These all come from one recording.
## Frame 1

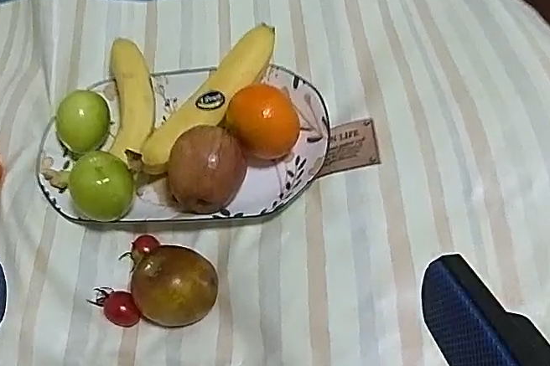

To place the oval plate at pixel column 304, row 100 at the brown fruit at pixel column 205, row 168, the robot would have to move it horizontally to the left in the image.
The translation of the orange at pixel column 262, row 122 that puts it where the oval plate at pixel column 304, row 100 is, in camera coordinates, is 0.042 m right, 0.019 m up and 0.048 m forward.
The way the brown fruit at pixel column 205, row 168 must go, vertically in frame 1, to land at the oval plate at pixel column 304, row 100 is up.
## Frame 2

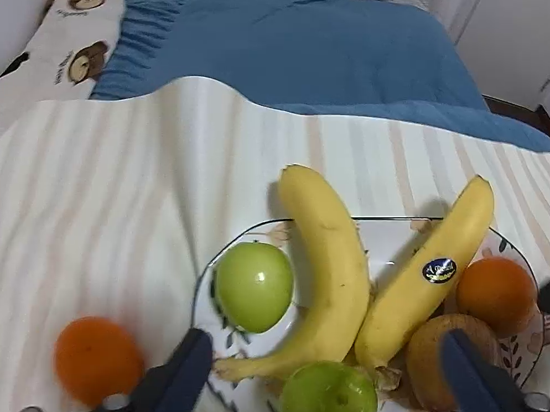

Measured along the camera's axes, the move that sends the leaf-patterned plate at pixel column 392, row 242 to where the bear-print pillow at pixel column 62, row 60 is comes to 0.764 m left, 0.487 m up and 0.364 m forward.
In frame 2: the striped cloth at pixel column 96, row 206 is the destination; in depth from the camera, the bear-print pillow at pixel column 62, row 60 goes closer
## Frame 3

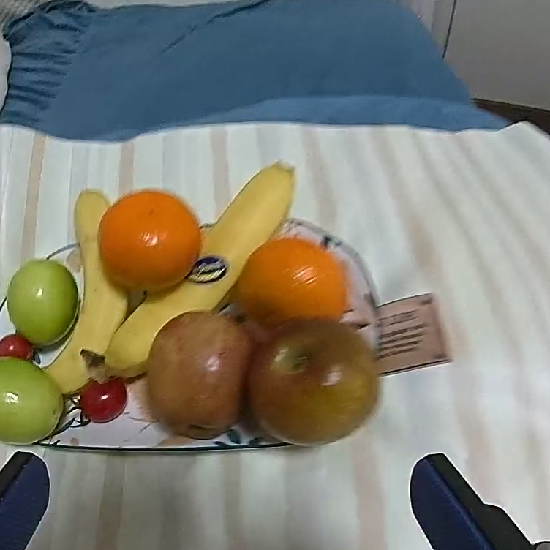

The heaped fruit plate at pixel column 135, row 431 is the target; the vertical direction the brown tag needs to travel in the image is down.
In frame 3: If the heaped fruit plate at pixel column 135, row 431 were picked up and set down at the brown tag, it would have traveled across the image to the right.
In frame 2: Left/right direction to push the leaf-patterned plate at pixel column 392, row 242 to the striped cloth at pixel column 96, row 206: left.
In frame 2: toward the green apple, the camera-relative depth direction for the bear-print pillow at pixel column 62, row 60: closer
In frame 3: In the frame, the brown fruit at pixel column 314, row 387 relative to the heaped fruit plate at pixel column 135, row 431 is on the right.
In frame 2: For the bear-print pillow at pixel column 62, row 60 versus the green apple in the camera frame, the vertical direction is up.
